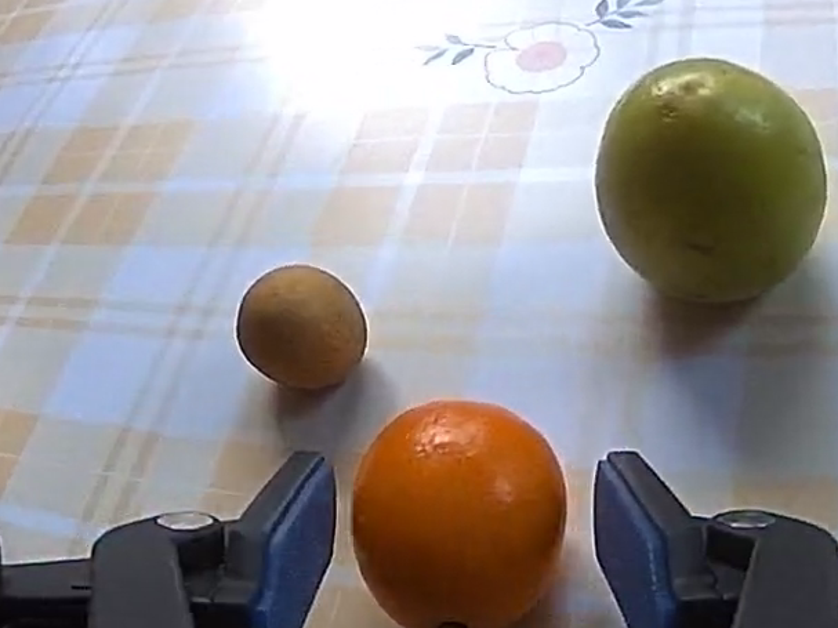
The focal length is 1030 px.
Tapping the small brown fruit at (303, 326) on its left side as the camera sees it: will that move the small brown fruit at (303, 326) away from the orange at (459, 515)?
1) no 2) yes
Answer:
1) no
Wiping the photo from its right edge toward its left edge, which gets reached sooner, the orange at (459, 515) or the green round fruit at (710, 180)?
1) the green round fruit 2) the orange
Answer:
1) the green round fruit
Is a rightward move in the image the correct choice for getting from the green round fruit at (710, 180) to the small brown fruit at (303, 326)?
1) yes 2) no
Answer:
2) no
If objects were handed over in order from the top of the image to the bottom, which of the green round fruit at (710, 180) or the orange at (459, 515) would be handed over first?
1) the orange 2) the green round fruit
Answer:
2) the green round fruit
